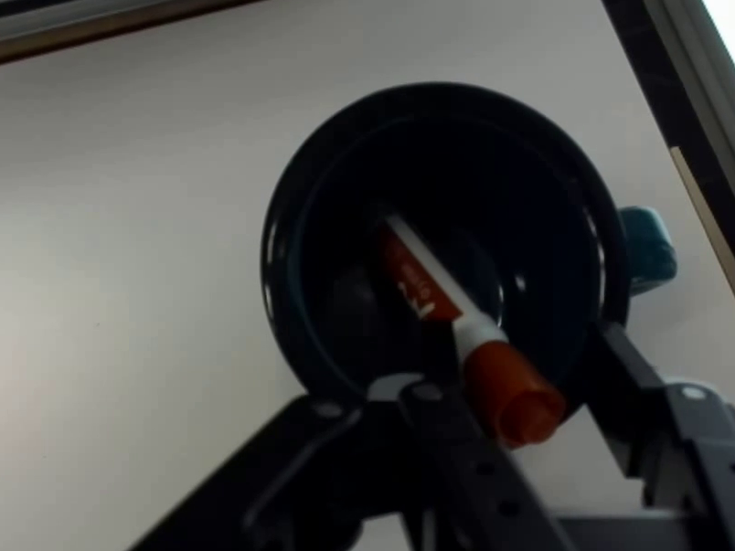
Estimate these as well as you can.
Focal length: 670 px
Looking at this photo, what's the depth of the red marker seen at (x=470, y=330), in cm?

roughly 17.6 centimetres

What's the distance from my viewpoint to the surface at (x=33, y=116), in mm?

roughly 269 millimetres

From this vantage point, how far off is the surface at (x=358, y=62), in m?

roughly 0.292 metres

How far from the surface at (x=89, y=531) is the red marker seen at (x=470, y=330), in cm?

roughly 16.0 centimetres

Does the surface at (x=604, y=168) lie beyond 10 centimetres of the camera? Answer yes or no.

yes

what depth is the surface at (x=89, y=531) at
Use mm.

roughly 240 millimetres

